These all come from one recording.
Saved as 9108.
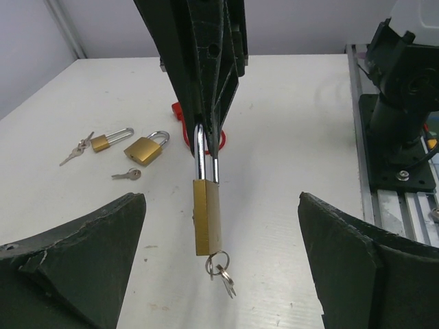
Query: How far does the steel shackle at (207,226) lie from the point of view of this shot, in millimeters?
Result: 174 millimeters
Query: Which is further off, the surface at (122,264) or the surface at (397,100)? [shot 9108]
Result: The surface at (397,100)
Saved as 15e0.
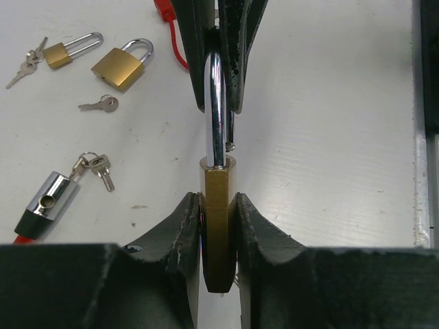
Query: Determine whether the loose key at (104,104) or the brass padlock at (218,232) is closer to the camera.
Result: The brass padlock
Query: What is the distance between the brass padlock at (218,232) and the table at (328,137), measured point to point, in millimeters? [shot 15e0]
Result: 188 millimeters
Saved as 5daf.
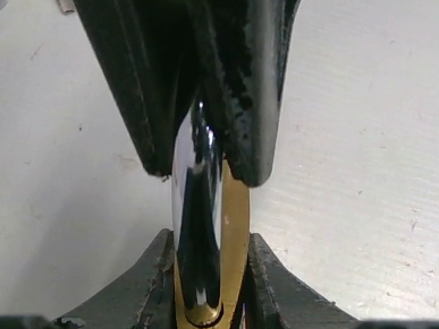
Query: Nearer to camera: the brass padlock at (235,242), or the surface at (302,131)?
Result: The brass padlock at (235,242)
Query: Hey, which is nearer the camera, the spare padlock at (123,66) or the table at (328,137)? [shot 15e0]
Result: The table
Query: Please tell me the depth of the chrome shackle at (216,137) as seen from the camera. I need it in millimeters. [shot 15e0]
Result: 110 millimeters
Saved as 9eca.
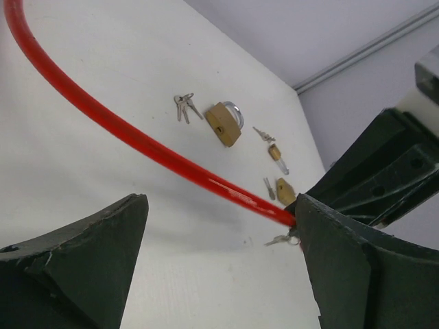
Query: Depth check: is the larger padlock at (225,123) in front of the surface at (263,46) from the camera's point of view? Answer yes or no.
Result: Yes
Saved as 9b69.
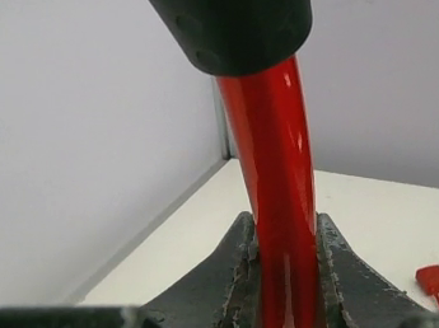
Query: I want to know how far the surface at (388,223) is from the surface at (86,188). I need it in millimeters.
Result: 430 millimeters
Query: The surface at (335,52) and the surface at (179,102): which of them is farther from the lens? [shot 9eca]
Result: The surface at (335,52)
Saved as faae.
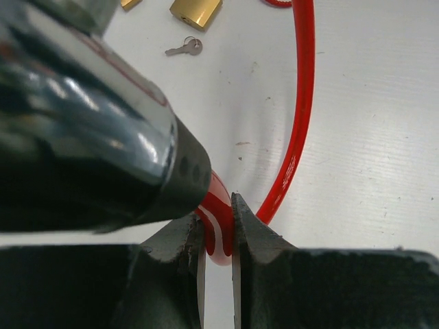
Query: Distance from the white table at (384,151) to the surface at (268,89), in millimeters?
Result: 135 millimeters
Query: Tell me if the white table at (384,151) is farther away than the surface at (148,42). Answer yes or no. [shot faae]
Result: No
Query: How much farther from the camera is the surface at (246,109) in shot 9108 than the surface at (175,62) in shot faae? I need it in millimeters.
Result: 162 millimeters
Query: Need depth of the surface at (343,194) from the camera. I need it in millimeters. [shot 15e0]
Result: 232 millimeters
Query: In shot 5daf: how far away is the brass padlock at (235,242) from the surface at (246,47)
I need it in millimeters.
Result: 64 millimeters
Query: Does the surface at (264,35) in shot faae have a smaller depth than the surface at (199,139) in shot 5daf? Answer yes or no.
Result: No
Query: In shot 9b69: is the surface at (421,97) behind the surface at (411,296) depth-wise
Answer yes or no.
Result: Yes
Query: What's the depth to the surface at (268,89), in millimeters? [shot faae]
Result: 292 millimeters
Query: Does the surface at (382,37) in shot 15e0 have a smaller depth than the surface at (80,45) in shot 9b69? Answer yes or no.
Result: Yes
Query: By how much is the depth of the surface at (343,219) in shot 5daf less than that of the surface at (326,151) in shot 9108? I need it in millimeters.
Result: 197 millimeters
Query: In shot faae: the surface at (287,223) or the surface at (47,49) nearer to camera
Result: The surface at (47,49)
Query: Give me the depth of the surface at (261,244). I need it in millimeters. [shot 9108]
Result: 298 millimeters
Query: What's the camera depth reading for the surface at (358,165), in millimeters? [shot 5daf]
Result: 195 millimeters
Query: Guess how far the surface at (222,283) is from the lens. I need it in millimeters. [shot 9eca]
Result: 317 millimeters
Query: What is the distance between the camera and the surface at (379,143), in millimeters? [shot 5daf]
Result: 201 millimeters
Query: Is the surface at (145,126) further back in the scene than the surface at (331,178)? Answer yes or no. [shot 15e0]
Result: Yes
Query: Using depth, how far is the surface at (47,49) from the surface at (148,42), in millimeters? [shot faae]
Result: 314 millimeters
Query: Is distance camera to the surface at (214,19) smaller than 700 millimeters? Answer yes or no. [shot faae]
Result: Yes
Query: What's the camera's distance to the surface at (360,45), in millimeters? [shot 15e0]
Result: 293 millimeters
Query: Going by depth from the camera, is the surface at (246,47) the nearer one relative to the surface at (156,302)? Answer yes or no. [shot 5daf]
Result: Yes
